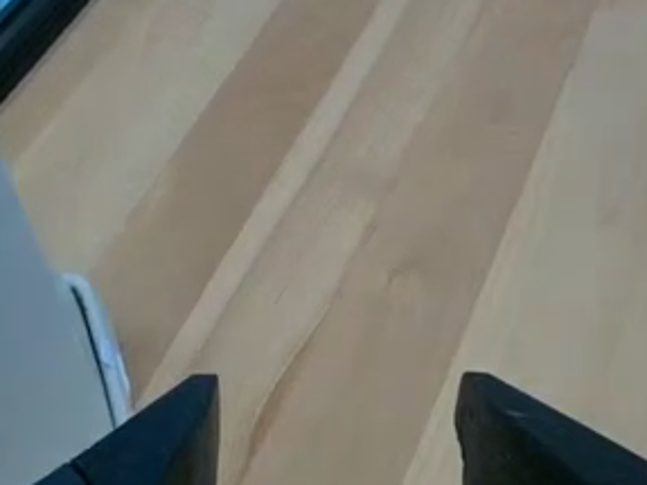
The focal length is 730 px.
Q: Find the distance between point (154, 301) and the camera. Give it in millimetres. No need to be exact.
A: 271
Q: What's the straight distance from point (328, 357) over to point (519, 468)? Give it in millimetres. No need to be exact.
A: 167
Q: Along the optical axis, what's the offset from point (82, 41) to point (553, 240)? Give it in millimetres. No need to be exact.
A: -92
